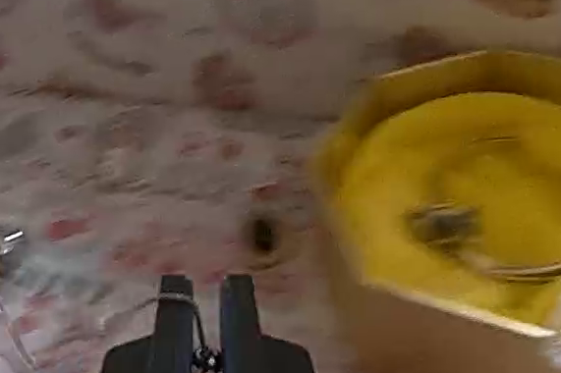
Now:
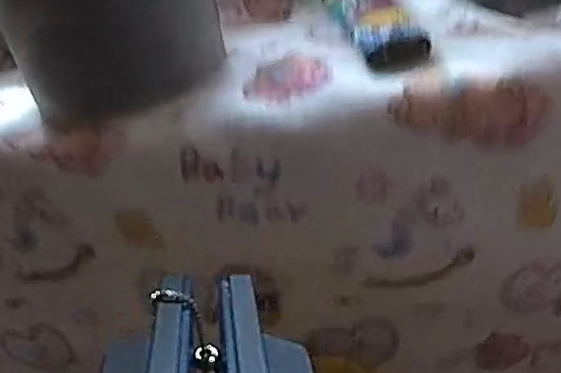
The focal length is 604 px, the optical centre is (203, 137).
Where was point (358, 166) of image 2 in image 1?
out of view
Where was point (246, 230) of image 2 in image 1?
out of view
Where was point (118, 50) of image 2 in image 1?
out of view
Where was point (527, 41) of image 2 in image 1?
out of view
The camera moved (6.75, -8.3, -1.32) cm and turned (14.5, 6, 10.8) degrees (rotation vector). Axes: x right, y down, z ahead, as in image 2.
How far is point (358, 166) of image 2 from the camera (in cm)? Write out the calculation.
Match in image 1: out of view, so can't triangulate
Estimated depth ≈ 17.1 cm
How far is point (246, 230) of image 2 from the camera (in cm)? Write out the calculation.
Match in image 1: out of view, so can't triangulate
Estimated depth ≈ 18.8 cm
